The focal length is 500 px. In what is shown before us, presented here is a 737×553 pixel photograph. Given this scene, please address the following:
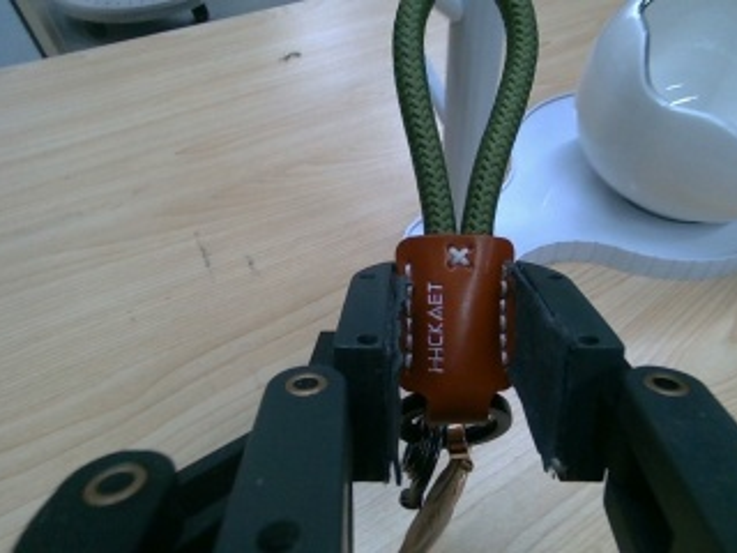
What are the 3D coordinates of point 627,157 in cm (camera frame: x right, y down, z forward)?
(12.4, -5.7, 23.0)

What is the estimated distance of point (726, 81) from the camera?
0.897ft

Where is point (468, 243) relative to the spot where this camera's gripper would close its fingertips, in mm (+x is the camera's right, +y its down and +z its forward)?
(0, -14, -21)

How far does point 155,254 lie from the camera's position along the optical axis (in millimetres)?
281

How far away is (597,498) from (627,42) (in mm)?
197

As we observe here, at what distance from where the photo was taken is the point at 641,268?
25.5 centimetres

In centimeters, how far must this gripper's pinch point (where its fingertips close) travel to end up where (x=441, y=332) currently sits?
2.2

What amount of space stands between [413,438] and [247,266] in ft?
0.647

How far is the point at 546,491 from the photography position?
19.0cm

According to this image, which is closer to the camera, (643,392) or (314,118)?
(643,392)

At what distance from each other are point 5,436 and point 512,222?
253 mm

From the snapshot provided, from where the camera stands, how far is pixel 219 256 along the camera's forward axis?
0.914 feet

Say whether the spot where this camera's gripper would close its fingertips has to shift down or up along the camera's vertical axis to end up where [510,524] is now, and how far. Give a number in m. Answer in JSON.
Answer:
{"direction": "down", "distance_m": 0.085}

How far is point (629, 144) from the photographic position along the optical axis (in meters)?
0.225

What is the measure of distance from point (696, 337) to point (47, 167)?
395mm

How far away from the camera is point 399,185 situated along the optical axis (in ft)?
1.024

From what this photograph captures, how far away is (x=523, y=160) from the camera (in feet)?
0.984

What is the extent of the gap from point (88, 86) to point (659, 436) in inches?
18.00

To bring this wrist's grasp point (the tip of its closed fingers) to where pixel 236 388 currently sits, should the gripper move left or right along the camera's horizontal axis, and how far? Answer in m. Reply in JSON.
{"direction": "left", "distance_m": 0.076}

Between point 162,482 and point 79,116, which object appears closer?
point 162,482

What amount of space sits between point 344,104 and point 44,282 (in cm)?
22.4

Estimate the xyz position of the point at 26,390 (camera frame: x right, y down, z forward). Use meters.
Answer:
(-0.150, 0.050, 0.231)

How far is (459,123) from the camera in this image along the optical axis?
0.637 feet

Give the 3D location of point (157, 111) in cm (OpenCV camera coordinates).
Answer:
(-15.3, -12.0, 37.5)

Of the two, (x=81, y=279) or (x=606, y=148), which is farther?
(x=81, y=279)

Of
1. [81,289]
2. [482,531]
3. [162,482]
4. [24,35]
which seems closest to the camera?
[162,482]

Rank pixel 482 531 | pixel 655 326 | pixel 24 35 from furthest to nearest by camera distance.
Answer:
pixel 24 35 → pixel 655 326 → pixel 482 531
